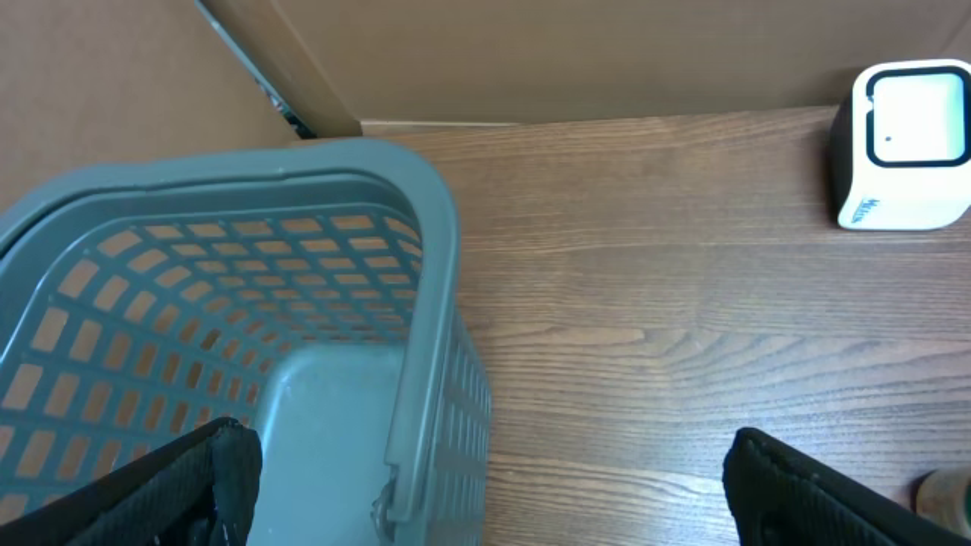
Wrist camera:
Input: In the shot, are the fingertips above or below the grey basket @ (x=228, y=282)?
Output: The fingertips appear below the grey basket @ (x=228, y=282) in the shot.
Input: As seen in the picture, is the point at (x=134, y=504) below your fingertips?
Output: Yes.
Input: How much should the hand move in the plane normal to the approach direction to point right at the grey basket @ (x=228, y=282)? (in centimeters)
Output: Shift 20.0cm left and 10.1cm down.
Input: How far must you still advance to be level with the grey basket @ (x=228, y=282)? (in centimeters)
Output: About 26.7cm along the axis.
